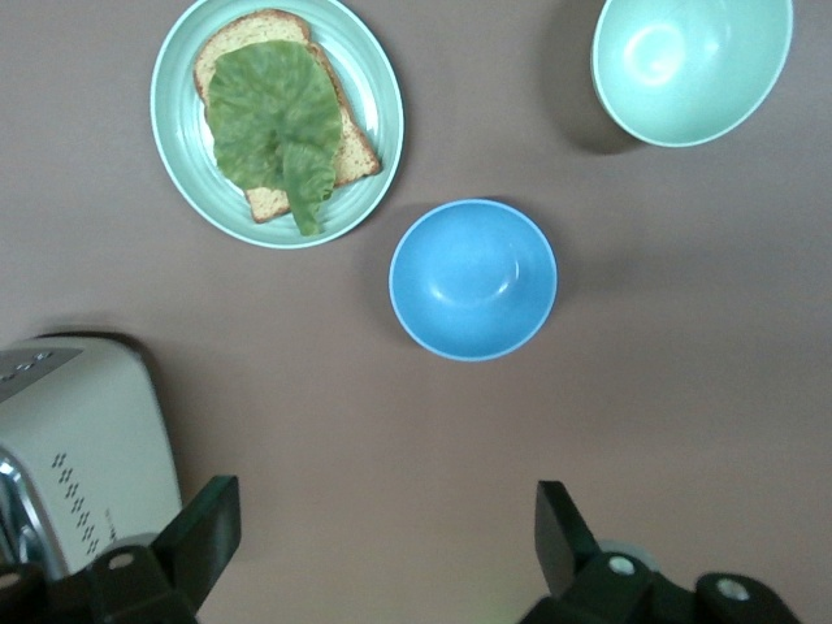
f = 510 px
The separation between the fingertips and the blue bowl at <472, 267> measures thirty-one centimetres.
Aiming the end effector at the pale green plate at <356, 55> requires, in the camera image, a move up.
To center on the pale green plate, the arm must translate left.
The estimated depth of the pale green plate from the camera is thirty-nine centimetres.
